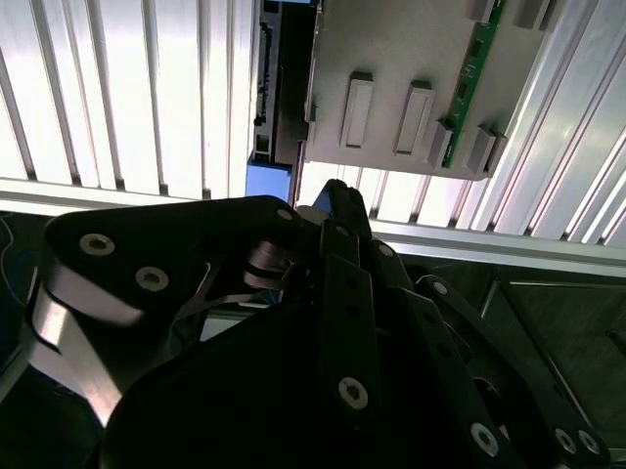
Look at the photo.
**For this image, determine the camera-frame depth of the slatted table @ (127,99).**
314 mm

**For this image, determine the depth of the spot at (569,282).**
1284 mm

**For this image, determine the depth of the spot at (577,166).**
344 mm

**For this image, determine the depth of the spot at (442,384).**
73 mm

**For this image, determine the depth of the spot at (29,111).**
319 mm

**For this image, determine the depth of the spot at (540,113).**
318 mm

